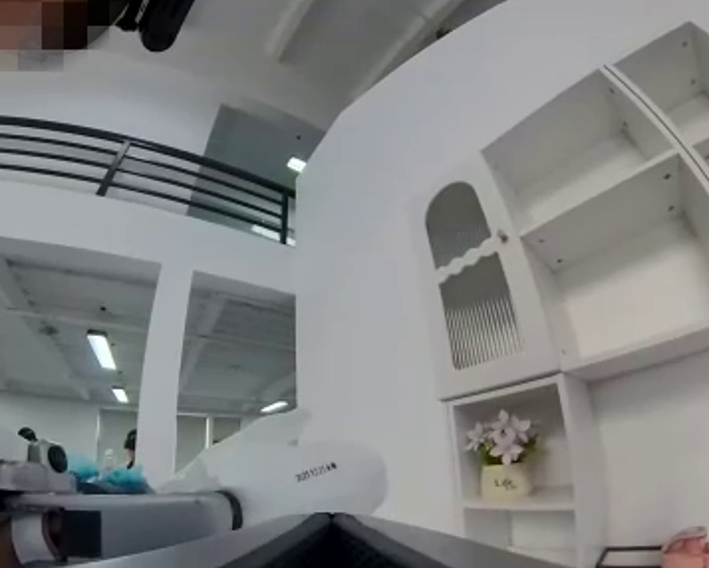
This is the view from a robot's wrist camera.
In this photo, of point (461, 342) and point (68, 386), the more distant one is point (68, 386).
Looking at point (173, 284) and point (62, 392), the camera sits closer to point (173, 284).
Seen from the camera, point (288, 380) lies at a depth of 4.52 m.
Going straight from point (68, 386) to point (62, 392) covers 0.46 m.
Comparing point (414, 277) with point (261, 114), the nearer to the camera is point (414, 277).
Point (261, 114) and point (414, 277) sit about 3.34 m from each other.
